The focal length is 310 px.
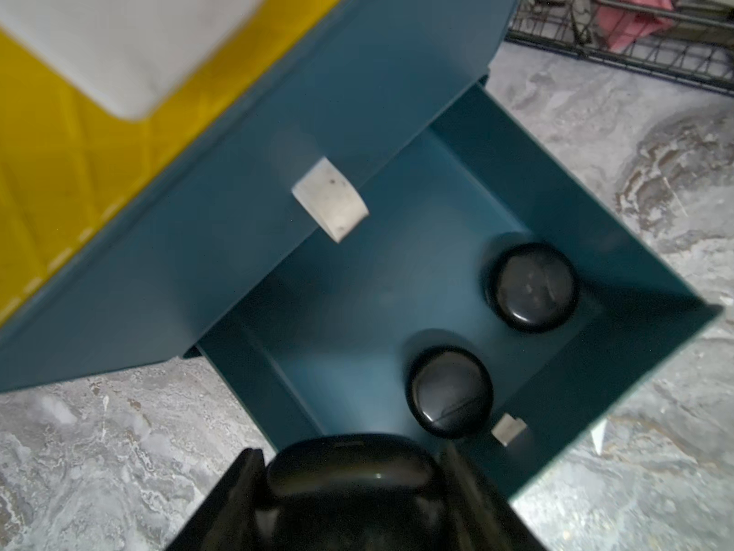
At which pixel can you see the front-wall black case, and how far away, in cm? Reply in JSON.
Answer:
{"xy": [449, 390], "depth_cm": 17.4}

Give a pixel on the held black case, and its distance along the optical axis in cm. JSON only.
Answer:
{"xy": [347, 465], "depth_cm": 6.6}

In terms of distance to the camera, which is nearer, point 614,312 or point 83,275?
point 83,275

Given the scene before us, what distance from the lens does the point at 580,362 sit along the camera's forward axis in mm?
167

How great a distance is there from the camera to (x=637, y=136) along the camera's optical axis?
0.665 feet

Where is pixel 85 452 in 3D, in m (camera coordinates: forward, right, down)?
(0.207, -0.202, 0.118)

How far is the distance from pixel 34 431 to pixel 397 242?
0.966 ft

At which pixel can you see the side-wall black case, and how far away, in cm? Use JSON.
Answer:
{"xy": [534, 285], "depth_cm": 17.9}

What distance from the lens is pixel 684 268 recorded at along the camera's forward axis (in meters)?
0.19

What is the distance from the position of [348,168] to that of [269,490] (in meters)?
0.09

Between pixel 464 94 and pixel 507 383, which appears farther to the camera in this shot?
pixel 507 383

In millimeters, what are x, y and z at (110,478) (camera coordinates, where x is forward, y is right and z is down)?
(203, -180, 133)

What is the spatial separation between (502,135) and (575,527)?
0.21 metres

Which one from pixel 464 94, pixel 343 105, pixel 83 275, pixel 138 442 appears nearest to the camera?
pixel 83 275

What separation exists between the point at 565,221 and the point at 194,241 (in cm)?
17.5

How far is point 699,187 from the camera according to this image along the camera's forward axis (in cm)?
19.7

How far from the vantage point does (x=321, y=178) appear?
0.09 meters

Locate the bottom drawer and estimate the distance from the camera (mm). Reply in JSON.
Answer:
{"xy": [608, 362], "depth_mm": 151}

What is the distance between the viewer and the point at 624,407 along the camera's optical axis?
185 millimetres

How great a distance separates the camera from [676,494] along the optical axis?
0.18m

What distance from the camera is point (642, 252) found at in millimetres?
144
